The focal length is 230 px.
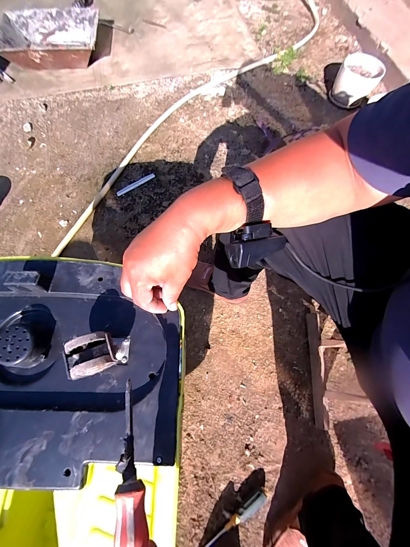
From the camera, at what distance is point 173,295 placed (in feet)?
0.954

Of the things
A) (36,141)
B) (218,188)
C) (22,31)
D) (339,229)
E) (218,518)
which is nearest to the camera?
(218,188)

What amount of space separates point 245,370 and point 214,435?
0.198 metres

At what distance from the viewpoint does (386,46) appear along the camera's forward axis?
1.141 metres

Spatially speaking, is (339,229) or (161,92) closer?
(339,229)

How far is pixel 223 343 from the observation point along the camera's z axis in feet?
2.373

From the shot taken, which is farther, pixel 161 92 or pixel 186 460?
pixel 161 92

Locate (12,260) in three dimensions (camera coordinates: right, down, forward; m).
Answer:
(-0.297, -0.018, 0.329)

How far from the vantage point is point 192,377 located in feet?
2.233

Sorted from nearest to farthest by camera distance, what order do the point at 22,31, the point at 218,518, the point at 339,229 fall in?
the point at 339,229
the point at 218,518
the point at 22,31

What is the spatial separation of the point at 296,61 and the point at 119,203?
3.742ft

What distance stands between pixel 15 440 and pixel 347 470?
78.2cm

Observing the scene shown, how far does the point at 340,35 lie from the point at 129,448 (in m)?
1.822

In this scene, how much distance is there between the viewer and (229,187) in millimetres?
249

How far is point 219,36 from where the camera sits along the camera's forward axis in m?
1.253

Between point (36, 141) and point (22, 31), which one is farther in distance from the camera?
point (22, 31)

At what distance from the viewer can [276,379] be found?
0.703 meters

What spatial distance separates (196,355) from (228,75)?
130.0 cm

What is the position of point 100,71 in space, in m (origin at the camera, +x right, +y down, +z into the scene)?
(-0.520, -0.981, 1.116)

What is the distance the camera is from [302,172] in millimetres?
256

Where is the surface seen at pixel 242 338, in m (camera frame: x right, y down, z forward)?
(0.112, 0.209, 0.736)

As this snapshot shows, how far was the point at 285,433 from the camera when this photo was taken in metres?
0.651

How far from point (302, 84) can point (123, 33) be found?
94.3 centimetres
